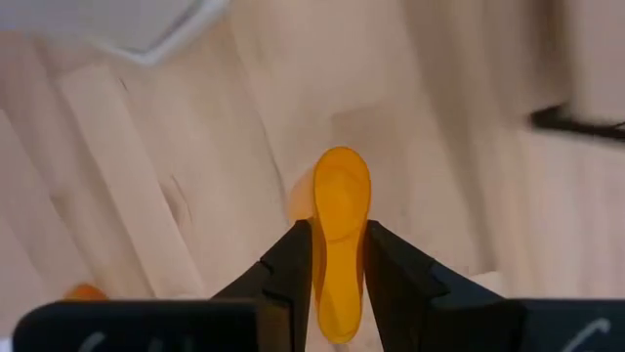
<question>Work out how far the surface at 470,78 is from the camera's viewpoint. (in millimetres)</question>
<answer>The camera is 214 millimetres from the surface at 470,78.</answer>
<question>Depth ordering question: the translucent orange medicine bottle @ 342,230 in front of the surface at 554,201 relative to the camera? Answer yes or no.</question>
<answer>Yes.</answer>
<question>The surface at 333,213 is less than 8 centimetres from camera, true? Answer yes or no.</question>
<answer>No.</answer>
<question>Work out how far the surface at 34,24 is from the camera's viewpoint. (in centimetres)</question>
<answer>Looks like 21.9 centimetres.</answer>
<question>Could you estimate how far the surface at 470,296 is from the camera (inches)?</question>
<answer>Roughly 2.3 inches from the viewpoint.</answer>
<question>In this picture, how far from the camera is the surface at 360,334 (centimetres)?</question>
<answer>That's 26.9 centimetres.</answer>
